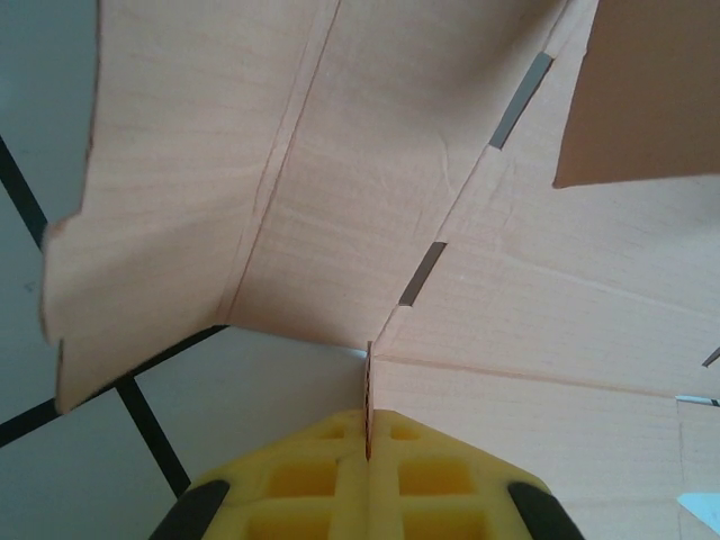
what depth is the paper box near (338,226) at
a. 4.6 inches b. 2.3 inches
a. 4.6 inches
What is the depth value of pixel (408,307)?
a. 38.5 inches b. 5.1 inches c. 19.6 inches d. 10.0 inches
b. 5.1 inches
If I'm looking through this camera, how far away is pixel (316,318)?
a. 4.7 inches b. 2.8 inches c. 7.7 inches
a. 4.7 inches
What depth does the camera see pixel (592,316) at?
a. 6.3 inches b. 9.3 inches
a. 6.3 inches
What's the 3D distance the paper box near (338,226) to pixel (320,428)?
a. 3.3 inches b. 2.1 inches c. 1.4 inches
b. 2.1 inches
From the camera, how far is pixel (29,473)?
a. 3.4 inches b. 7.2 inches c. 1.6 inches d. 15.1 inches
a. 3.4 inches
